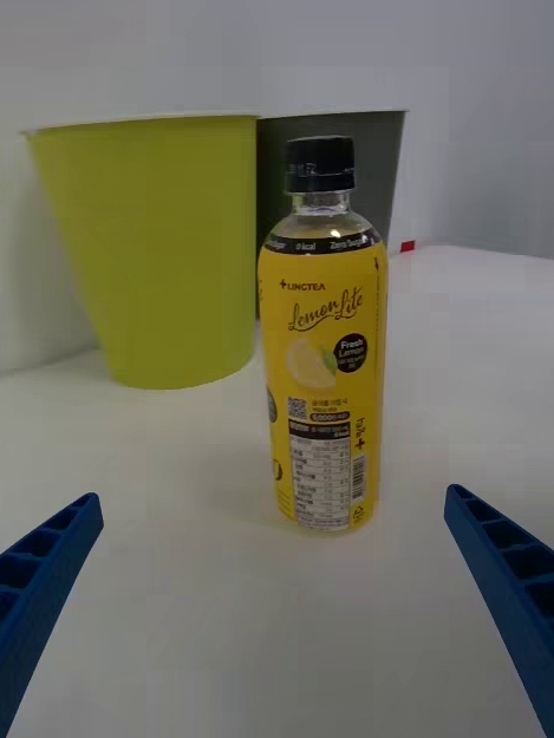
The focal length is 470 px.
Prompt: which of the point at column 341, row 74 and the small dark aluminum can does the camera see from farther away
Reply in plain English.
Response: I don't see any small dark aluminum can in this image.

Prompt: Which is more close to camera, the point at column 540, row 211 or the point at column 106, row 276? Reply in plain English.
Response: Between the point at column 540, row 211 and the point at column 106, row 276, the one more in the foreground is the point at column 106, row 276.

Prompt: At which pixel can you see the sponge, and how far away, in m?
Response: I can't answer that: there isn't a sponge in the photo.

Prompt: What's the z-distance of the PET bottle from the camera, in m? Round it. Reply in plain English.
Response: The scene depth at the PET bottle is 0.21 m.

